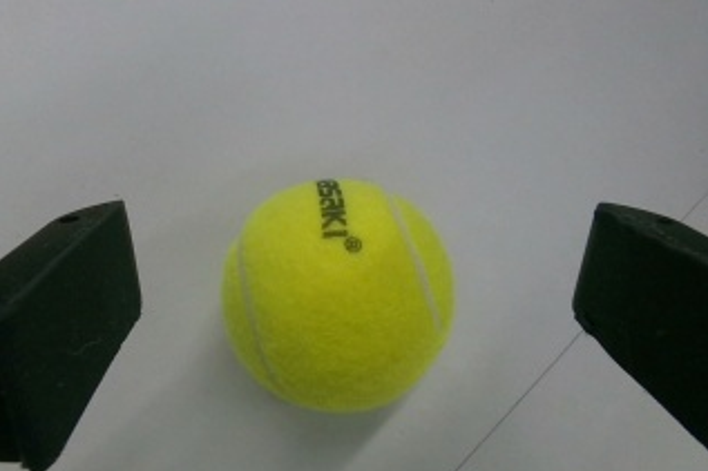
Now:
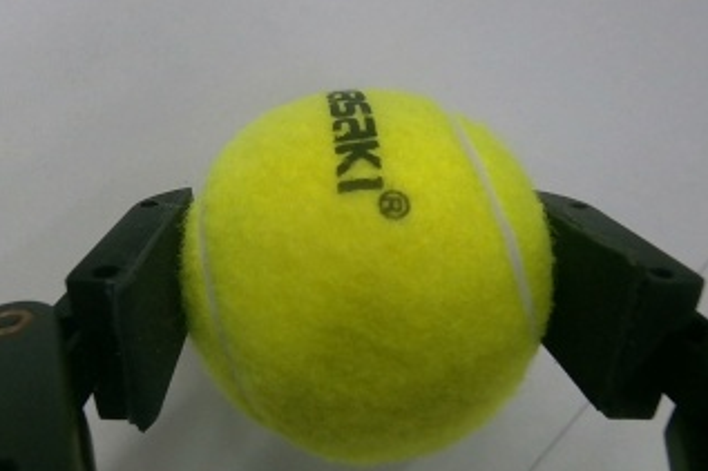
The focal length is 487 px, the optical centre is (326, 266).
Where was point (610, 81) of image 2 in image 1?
[537, 163]
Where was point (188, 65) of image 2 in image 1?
[221, 138]
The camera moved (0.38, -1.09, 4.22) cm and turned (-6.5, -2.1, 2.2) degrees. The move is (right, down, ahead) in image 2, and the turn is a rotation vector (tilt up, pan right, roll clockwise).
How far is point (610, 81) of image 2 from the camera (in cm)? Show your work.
In image 1: (537, 163)
Lens distortion: small
Corrected for the turn = (537, 163) rotated by (6.5, 2.1, -2.2) degrees = (560, 92)
Disparity in x = 560 - 610 = -50 px
Pixels from centre = 560 - 326 = 234 px
Depth = (focal length * move right - pixels from centre * move ahead) / disparity = (487 * 0.38 - 234 * 4.22) / (-50) = (185.06 - 987.48) / (-50) = -802.42 / (-50) = 16.0 cm
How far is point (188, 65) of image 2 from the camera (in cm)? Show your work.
In image 1: (221, 138)
Lens distortion: small
Corrected for the turn = (221, 138) rotated by (6.5, 2.1, -2.2) degrees = (230, 82)
Disparity in x = 230 - 188 = 42 px
Pixels from centre = 230 - 326 = -96 px
Depth = (focal length * move right - pixels from centre * move ahead) / disparity = (487 * 0.38 - (-96) * 4.22) / 42 = (185.06 - (-405.12)) / 42 = 590.18 / 42 = 14.1 cm
